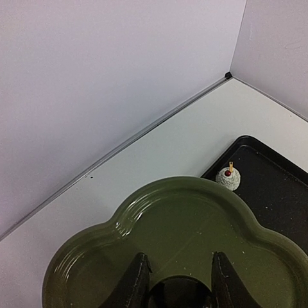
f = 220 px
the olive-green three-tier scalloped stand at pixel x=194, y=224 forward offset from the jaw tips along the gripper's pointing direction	62 mm
